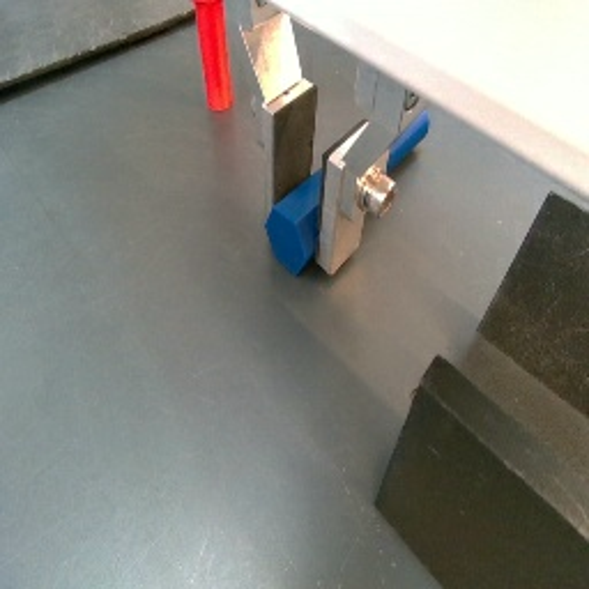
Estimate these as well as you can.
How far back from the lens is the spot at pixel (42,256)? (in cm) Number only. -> 15.3
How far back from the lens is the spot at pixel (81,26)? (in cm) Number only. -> 24.3
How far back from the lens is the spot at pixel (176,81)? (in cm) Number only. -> 23.7
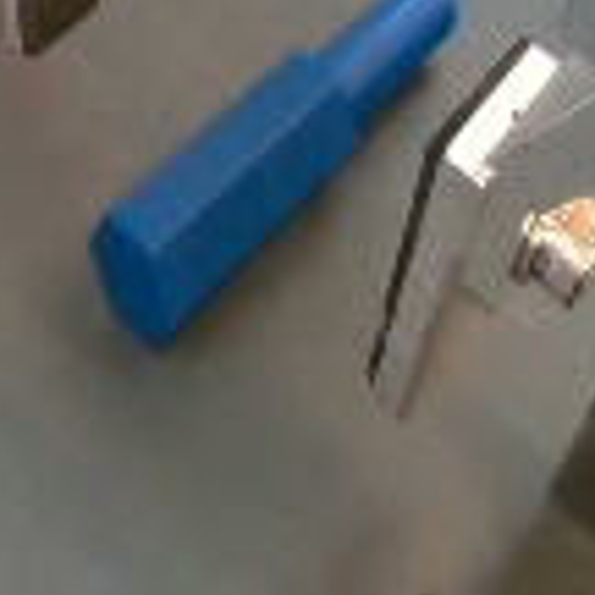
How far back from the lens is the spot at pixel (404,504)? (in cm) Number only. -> 15.2
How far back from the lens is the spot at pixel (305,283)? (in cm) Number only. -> 17.7
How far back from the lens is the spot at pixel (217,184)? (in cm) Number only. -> 15.9
